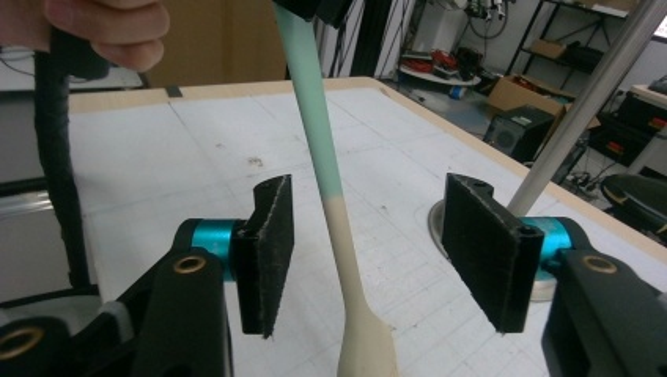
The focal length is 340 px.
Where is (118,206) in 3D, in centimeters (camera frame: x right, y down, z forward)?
(-19.1, 1.7, 30.3)

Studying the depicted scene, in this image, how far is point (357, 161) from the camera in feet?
1.455

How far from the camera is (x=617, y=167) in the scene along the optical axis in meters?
2.318

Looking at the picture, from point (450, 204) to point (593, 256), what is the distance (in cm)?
4.5

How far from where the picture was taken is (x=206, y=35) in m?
1.647

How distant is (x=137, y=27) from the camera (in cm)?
14.9

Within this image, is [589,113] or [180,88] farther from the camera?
[180,88]

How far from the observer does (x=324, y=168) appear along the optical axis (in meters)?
0.105

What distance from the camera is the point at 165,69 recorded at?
1647 mm

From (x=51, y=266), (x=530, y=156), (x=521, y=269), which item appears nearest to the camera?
(x=521, y=269)

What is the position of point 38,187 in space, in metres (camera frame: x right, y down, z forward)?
(-1.009, 0.000, 1.160)

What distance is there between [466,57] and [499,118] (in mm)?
1697

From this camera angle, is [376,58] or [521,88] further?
[521,88]

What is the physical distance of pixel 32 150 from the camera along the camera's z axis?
1305mm

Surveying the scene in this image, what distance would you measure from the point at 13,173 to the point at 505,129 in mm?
2016

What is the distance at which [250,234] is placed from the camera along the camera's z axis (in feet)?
0.239

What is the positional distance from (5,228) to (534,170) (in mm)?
1391

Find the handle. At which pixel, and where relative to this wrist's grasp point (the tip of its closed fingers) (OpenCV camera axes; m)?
(334, 212), offset (-0.009, 0.001, -0.004)
